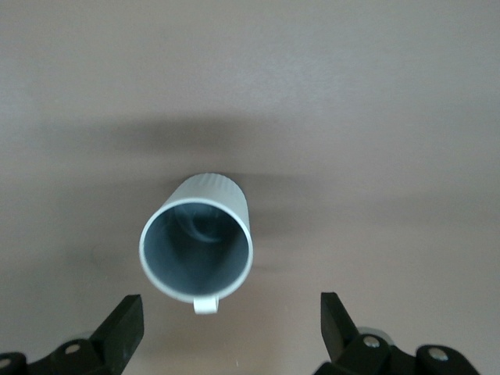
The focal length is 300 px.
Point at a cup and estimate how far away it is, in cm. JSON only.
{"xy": [195, 244], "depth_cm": 31.3}
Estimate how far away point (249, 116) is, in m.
0.288
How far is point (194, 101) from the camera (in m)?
0.284
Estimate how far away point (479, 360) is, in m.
0.372
